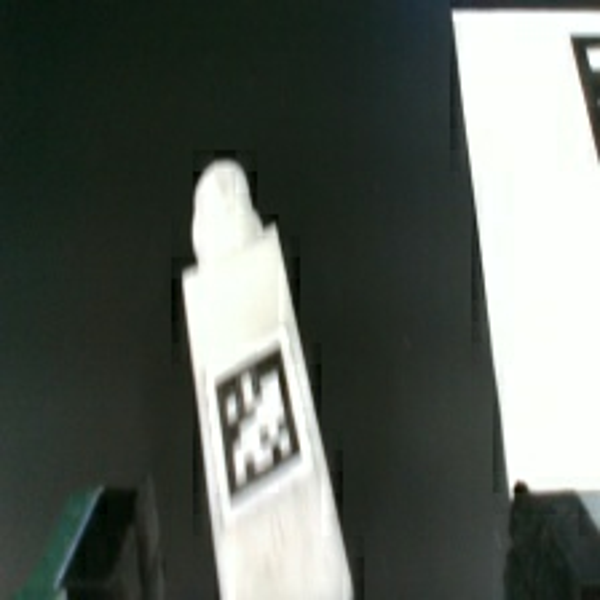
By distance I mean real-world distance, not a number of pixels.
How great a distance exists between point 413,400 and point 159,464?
87 mm

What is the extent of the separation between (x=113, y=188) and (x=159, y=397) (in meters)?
0.062

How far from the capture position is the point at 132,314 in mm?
160

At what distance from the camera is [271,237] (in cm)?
13.1

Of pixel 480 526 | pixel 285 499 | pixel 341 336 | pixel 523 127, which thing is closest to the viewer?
pixel 285 499

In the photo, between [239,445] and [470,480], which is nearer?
[239,445]

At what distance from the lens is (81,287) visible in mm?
165

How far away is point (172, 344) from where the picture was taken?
156 mm

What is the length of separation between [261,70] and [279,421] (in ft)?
0.375

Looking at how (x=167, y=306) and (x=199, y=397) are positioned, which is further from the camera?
(x=167, y=306)

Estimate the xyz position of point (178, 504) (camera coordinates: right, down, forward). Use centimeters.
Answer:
(-4.1, 3.8, 13.8)

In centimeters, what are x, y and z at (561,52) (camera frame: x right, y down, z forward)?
(11.6, -6.2, 19.2)

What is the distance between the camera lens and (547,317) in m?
0.152

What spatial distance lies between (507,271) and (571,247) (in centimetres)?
2.6

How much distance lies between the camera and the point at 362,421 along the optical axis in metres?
0.144

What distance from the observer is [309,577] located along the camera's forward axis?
0.330ft

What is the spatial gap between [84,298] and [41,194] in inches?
1.59

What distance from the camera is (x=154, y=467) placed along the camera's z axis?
142mm

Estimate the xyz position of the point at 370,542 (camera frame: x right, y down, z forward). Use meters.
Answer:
(0.021, 0.043, 0.132)

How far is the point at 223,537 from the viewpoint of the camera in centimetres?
10.5

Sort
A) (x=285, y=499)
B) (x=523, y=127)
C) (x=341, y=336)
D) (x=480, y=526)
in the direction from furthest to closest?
(x=523, y=127)
(x=341, y=336)
(x=480, y=526)
(x=285, y=499)

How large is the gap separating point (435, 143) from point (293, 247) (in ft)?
0.217

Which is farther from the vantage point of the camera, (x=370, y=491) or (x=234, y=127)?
(x=234, y=127)
